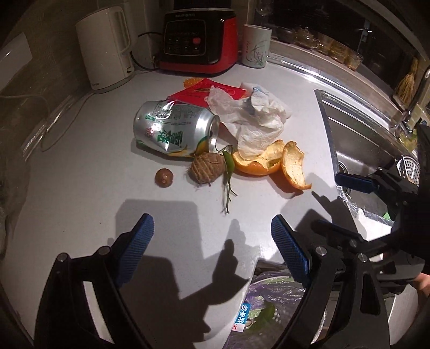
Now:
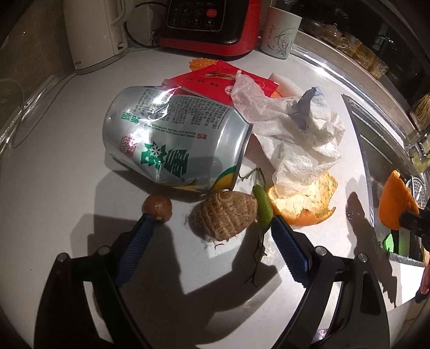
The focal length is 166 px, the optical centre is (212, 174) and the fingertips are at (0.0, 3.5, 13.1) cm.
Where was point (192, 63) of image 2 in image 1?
[185, 82]
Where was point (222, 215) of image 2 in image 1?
[202, 163]
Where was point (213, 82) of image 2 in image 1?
[198, 95]
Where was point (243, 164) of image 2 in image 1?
[218, 141]
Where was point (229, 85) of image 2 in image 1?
[207, 96]
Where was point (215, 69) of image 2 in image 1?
[201, 86]
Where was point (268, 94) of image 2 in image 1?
[236, 98]
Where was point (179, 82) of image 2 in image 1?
[177, 96]
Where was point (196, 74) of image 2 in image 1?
[188, 90]
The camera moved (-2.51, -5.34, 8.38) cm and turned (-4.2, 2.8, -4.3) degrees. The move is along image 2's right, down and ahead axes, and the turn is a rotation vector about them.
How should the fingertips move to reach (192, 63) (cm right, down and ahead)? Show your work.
In image 1: (185, 82)
Lens distortion: too large to triangulate
Depth ≈ 19.8 cm
Right of the camera ≈ -2.9 cm
Down from the camera ≈ -16.0 cm
From the fingertips = (right, down, depth) - fingertips = (-2.9, -16.0, 19.8) - (0.0, 3.5, 13.1) = (-2.9, -19.5, 6.7) cm
If I closed now, would that point be between the fingertips? no
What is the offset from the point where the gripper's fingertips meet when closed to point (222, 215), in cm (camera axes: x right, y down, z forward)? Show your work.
In image 1: (202, 163)
Lens distortion: small
Corrected for the turn = (202, 163) rotated by (4.2, -2.8, 4.3) degrees = (195, 150)
Shift in y = 150 - 215 = -65 px
Pixels from centre = 150 - 174 = -24 px
Depth = (focal length · move down - pixels from centre · move ahead) / shift = (166 · (-5.34) - (-24) · 8.38) / (-65) = (-886.44 - (-201.12)) / (-65) = -685.32 / (-65) = 10.5 cm
Right of the camera = (x - centre x) · depth / focal length = (222 - 212) · 10.5 / 166 = 0.6 cm
Down from the camera = (y - centre y) · depth / focal length = (215 - 174) · 10.5 / 166 = 2.6 cm
From the fingertips = (right, down, depth) - fingertips = (0.6, 2.6, 10.5) - (0.0, 3.5, 13.1) = (0.6, -0.9, -2.6) cm
If I closed now, would that point be between the fingertips? maybe
